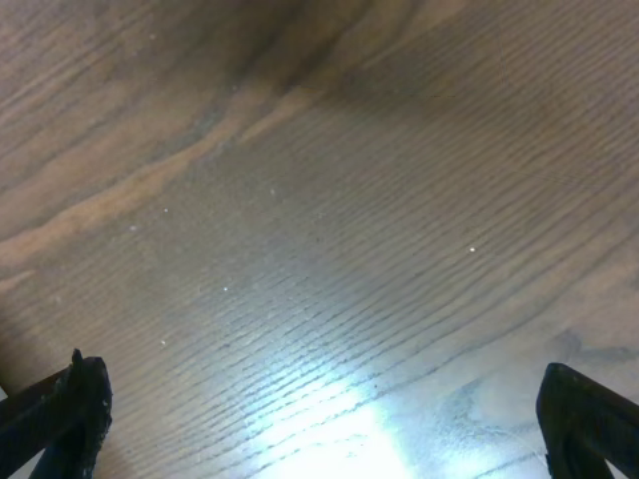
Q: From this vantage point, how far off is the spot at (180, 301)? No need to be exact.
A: 25 cm.
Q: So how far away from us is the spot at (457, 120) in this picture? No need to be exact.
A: 23 cm.
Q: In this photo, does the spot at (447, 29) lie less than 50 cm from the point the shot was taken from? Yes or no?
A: Yes.
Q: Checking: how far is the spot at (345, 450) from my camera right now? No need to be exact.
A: 25 cm.
